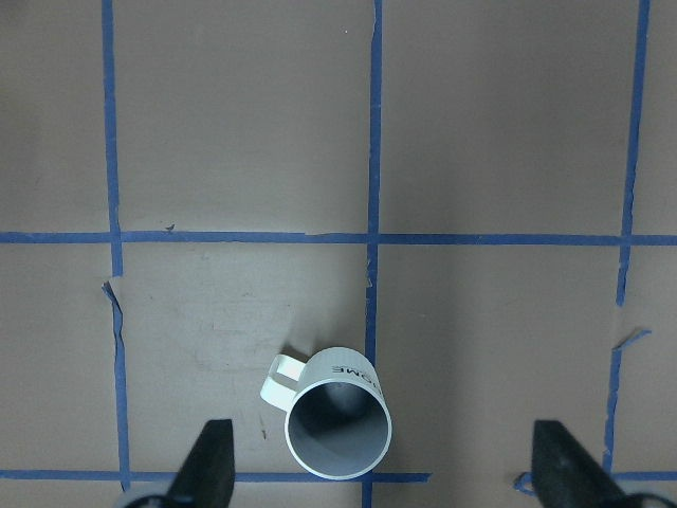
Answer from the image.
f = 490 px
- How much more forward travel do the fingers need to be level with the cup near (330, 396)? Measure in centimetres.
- 30.1 centimetres
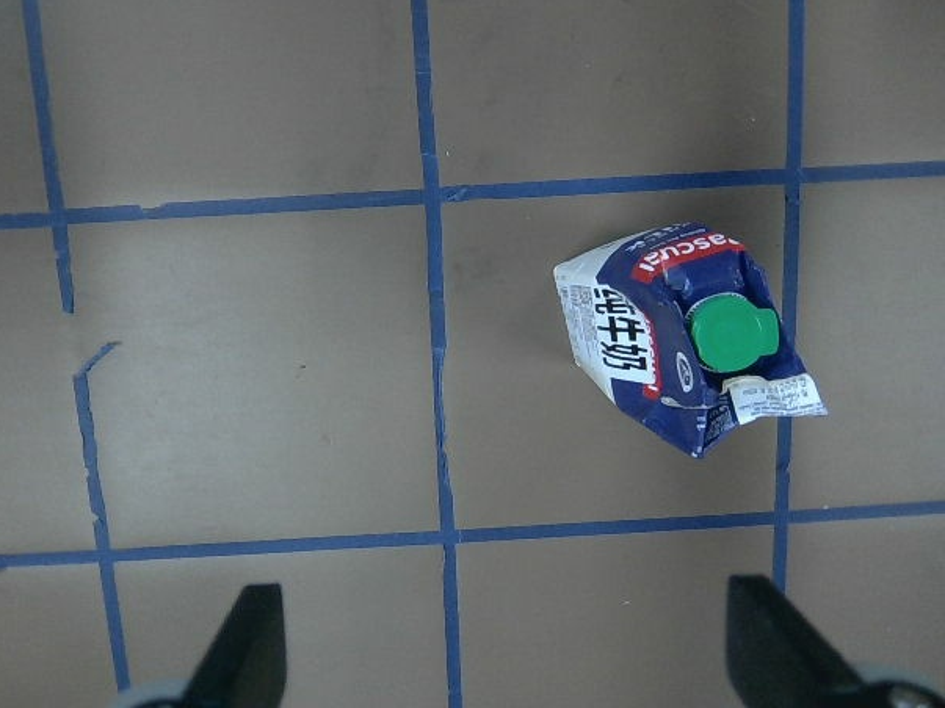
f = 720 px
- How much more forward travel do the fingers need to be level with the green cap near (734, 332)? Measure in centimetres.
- 14.2 centimetres
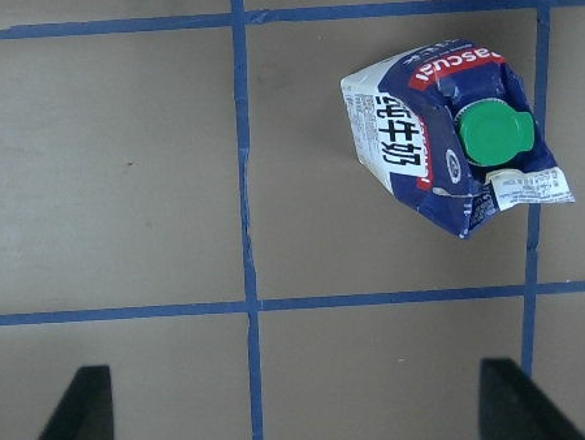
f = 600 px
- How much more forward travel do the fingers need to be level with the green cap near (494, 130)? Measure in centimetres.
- 13.6 centimetres
